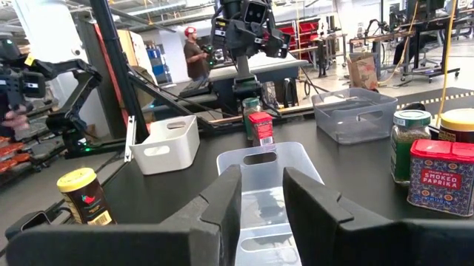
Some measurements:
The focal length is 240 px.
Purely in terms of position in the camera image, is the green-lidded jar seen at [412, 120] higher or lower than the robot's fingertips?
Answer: higher
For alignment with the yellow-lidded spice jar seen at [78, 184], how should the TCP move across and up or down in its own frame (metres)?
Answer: 0.243 metres to the left / 0.132 metres down
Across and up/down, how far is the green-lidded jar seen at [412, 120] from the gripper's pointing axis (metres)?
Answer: 0.233 metres to the right / 0.046 metres down
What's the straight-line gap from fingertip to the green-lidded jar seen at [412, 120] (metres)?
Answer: 0.330 metres
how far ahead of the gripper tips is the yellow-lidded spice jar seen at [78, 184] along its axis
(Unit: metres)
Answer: 0.200 metres
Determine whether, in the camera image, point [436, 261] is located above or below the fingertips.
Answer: below
